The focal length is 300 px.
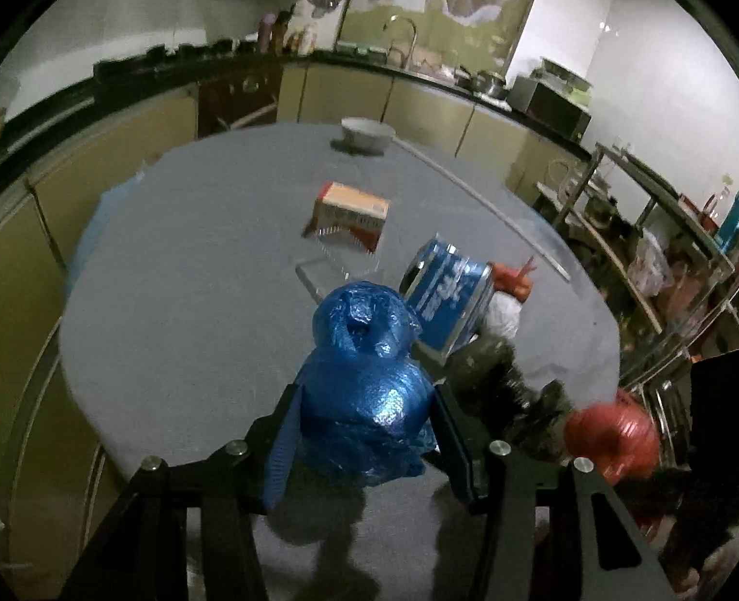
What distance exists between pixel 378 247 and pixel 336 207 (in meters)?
0.07

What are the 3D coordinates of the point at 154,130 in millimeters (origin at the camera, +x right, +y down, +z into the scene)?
(-393, -322, 374)

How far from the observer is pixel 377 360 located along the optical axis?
108mm

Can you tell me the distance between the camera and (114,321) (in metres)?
0.19

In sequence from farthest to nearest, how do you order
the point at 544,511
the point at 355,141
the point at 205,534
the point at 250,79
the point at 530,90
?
1. the point at 530,90
2. the point at 250,79
3. the point at 355,141
4. the point at 544,511
5. the point at 205,534

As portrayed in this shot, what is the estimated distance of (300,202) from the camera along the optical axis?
1.203 ft

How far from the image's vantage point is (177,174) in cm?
36.1

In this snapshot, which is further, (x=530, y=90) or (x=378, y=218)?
(x=530, y=90)

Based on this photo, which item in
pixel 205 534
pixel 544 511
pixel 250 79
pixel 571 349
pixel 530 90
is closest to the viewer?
pixel 205 534

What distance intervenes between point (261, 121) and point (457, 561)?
1153 mm

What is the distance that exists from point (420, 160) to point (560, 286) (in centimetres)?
39.9

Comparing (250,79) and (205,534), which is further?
(250,79)

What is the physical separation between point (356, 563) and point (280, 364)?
154 mm

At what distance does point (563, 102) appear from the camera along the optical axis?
1.19 metres

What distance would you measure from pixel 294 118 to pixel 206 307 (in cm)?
146.2

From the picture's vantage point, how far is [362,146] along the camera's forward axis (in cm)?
55.1

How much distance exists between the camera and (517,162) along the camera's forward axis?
1396 mm

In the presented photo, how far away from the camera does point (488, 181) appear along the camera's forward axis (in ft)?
2.12

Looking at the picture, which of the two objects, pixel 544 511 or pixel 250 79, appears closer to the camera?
pixel 544 511

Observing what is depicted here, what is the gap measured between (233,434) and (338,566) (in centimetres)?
11.1

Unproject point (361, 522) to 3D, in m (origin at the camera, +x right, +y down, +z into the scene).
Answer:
(-0.004, 0.140, 0.150)

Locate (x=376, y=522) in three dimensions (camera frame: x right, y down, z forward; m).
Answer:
(0.005, 0.142, 0.152)

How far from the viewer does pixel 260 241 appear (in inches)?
11.82
